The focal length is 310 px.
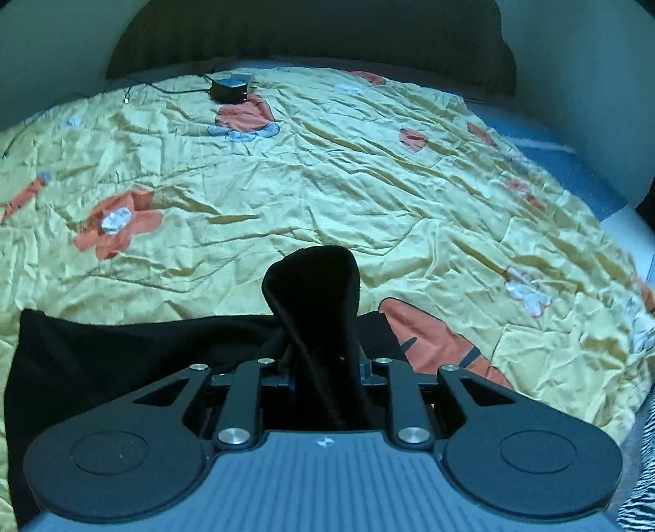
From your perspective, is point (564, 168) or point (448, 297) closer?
point (448, 297)

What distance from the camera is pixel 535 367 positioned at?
0.22 metres

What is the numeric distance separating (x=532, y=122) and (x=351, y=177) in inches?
55.89

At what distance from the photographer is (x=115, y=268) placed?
21.2 cm

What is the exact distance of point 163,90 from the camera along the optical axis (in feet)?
1.57

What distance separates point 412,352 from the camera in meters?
0.21

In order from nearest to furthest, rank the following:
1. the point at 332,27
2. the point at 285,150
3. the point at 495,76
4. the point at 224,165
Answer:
the point at 224,165 → the point at 285,150 → the point at 332,27 → the point at 495,76

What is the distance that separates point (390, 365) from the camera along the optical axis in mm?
97

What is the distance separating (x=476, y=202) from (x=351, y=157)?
0.17 meters

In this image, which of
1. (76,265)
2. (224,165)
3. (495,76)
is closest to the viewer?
(76,265)

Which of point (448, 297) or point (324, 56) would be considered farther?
point (324, 56)

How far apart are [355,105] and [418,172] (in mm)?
230

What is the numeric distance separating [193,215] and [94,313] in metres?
0.13

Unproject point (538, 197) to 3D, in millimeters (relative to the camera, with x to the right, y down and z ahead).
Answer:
(380, -134, 441)

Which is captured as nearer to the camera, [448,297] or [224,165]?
[448,297]

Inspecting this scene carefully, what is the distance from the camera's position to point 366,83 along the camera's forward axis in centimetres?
64.6

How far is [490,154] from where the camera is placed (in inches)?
19.86

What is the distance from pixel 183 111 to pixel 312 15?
2.596 ft

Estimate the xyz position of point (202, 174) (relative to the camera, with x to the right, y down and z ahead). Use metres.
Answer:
(-0.134, -0.106, 0.304)

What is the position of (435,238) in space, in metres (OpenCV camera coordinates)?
(0.111, -0.034, 0.295)

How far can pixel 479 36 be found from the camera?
108.4 centimetres

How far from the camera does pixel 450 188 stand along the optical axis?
1.207 feet

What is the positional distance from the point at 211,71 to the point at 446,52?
1.09m
